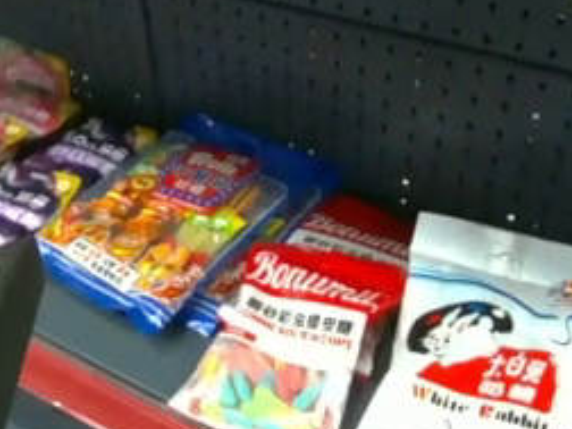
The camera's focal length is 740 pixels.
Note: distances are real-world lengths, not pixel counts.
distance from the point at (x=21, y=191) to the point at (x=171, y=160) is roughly 0.146 m
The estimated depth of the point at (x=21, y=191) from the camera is 0.707 m.
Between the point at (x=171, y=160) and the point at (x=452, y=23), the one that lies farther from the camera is the point at (x=171, y=160).
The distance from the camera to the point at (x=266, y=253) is 0.584 m.
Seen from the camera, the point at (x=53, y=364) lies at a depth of 0.558 m.
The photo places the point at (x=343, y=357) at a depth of 0.506 m.
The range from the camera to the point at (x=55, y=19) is 0.811 m.
